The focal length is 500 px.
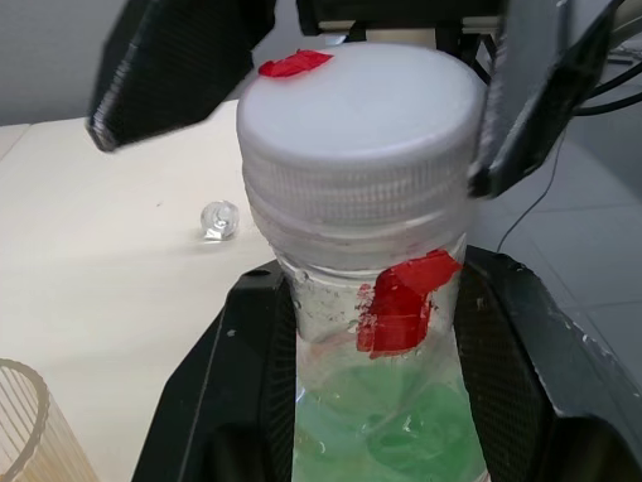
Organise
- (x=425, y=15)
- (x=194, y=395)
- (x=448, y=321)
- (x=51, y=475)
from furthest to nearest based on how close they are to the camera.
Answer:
(x=51, y=475) > (x=425, y=15) > (x=448, y=321) > (x=194, y=395)

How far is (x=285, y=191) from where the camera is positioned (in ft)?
0.218

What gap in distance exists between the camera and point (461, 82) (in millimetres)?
72

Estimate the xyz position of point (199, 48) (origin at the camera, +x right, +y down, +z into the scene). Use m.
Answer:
(-0.024, -0.038, 0.096)

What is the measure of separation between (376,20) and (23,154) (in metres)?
0.558

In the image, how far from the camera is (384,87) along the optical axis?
7.3cm

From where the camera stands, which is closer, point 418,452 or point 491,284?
point 491,284

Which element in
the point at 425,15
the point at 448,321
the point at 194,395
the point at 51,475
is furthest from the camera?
the point at 51,475

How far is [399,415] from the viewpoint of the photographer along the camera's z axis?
0.096 m

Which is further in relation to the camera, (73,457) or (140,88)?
(73,457)

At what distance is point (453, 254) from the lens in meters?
0.075

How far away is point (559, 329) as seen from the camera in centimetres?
6.4

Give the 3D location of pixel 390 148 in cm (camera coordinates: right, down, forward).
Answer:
(0.9, -1.1, 6.1)

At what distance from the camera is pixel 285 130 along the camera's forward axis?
68 mm

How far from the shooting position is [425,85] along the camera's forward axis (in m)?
0.071

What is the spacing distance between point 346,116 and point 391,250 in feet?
0.063

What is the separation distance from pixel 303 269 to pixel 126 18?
0.055 m

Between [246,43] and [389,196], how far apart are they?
70 mm

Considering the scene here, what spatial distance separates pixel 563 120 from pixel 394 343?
4.3 centimetres

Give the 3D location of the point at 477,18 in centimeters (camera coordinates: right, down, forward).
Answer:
(3.7, -5.3, 11.6)

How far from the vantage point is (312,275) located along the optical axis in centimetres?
7.6

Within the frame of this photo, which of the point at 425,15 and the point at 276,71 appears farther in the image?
the point at 425,15

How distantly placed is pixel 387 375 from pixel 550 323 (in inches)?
1.24
